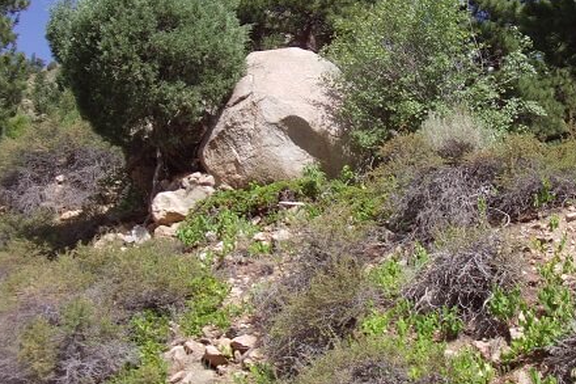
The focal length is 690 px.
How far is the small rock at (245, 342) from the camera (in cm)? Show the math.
Endpoints: (230, 344), (256, 344)
Actual size ≈ 20.0 cm
Size in pixels = 256 − 230 = 26 px
Depth = focal length × actual size ÷ size in pixels = 690 × 20.0 ÷ 26 = 530.8 cm
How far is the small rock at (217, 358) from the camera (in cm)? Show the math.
Endpoints: (203, 353), (228, 361)
Actual size ≈ 19.7 cm
Size in pixels = √((228 − 203)² + (361 − 353)²) = 26 px
Depth = focal length × actual size ÷ size in pixels = 690 × 19.7 ÷ 26 = 522.8 cm
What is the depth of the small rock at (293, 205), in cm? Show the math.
Endpoints: (278, 204), (305, 205)
Actual size ≈ 30.1 cm
Size in pixels = √((305 − 278)² + (205 − 204)²) = 27 px
Depth = focal length × actual size ÷ size in pixels = 690 × 30.1 ÷ 27 = 769.2 cm
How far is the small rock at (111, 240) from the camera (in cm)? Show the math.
Endpoints: (93, 243), (124, 241)
Actual size ≈ 36.3 cm
Size in pixels = √((124 − 93)² + (243 − 241)²) = 31 px
Depth = focal length × actual size ÷ size in pixels = 690 × 36.3 ÷ 31 = 808.0 cm
